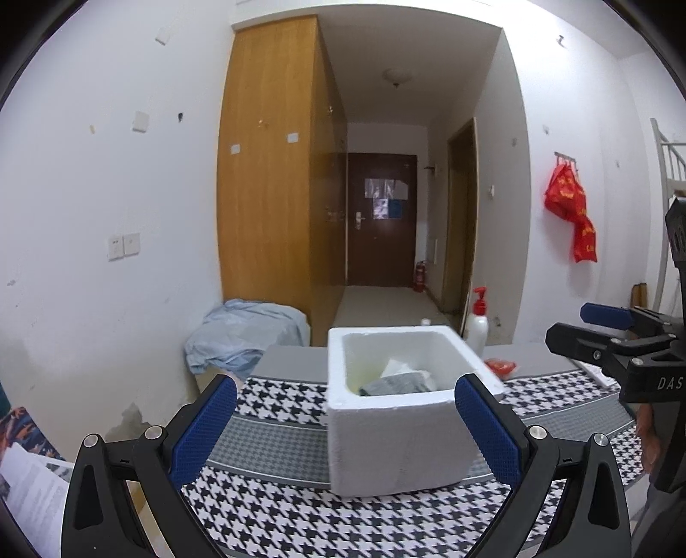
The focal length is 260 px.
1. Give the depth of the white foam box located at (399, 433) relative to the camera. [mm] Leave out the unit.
220
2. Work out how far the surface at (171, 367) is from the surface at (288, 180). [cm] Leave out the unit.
115.4
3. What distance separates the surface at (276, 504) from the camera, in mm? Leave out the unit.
243
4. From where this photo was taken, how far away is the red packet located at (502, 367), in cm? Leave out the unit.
49.0
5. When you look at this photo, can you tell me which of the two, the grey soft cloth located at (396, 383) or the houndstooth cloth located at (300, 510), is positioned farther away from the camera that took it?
grey soft cloth
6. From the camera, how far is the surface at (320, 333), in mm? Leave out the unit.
1893
